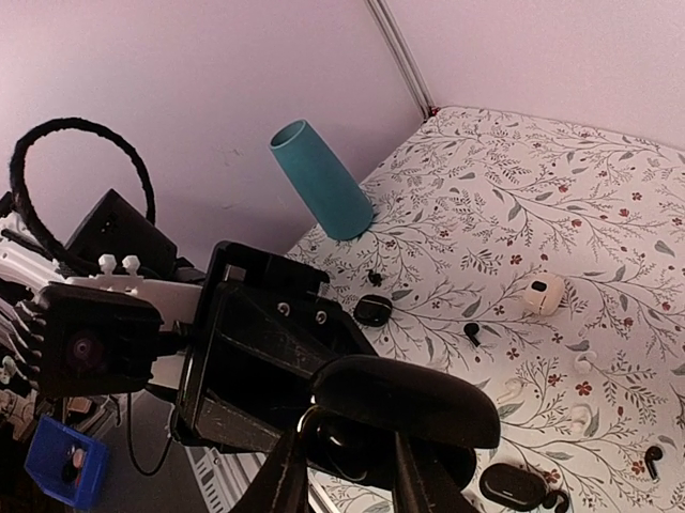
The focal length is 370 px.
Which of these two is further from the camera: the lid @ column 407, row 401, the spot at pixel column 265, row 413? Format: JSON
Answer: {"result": "spot at pixel column 265, row 413"}
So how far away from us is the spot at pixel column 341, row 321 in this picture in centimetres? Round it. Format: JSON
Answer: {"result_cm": 16}
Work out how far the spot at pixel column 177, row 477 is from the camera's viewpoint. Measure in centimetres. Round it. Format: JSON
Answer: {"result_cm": 47}
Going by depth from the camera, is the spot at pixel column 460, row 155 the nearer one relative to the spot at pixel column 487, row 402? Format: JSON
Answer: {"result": false}
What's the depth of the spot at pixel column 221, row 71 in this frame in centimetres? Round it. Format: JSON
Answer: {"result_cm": 58}
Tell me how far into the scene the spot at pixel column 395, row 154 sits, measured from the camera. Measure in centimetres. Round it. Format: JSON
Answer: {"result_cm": 76}
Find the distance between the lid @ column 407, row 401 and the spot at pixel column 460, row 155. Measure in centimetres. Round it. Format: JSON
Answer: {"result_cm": 65}
